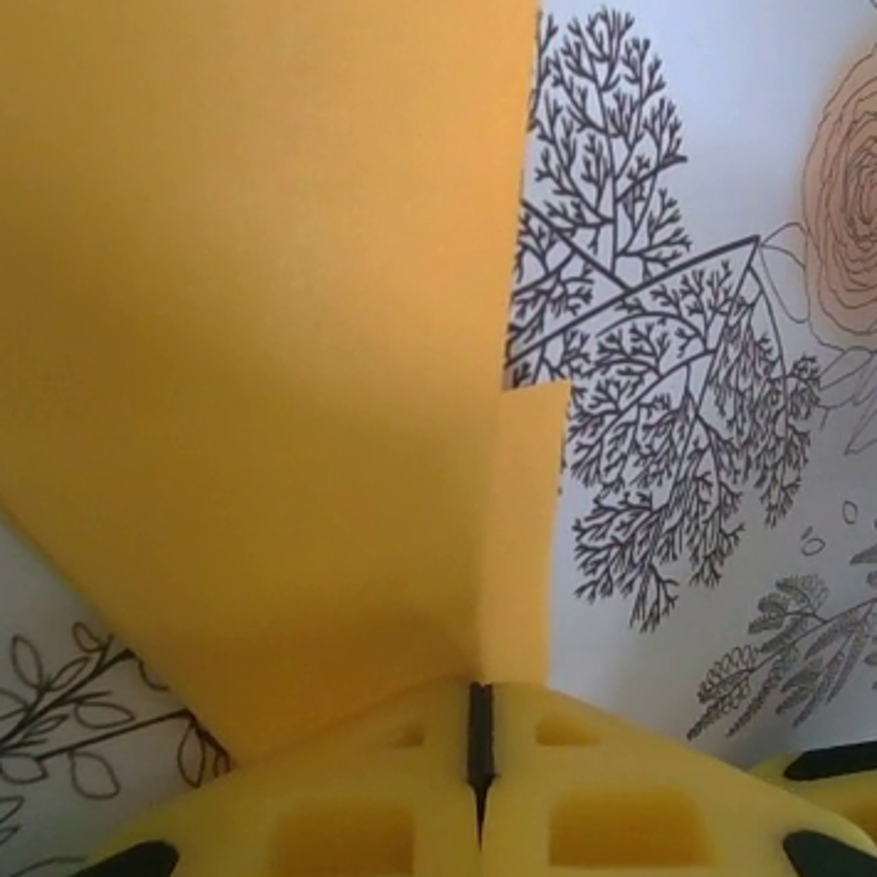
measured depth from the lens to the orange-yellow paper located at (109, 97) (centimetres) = 6.0
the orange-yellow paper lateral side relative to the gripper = left
